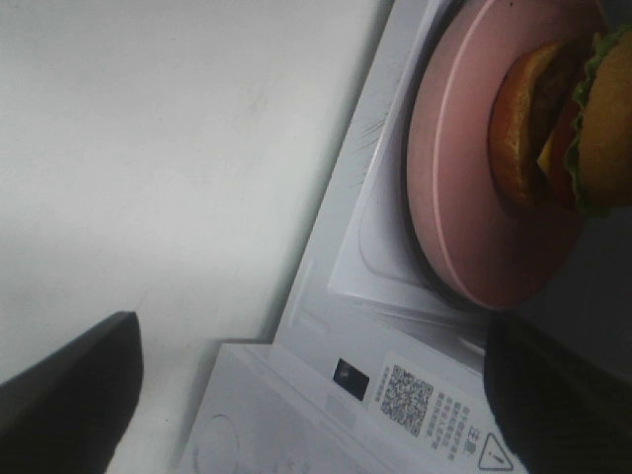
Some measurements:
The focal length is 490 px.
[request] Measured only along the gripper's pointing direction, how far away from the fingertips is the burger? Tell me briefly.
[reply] 17.8 centimeters or so.
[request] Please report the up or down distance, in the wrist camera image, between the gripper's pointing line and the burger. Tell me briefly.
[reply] A correction of 2.2 centimeters up.
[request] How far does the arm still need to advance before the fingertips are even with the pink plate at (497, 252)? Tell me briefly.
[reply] Roughly 20.2 centimeters ahead of the tips.
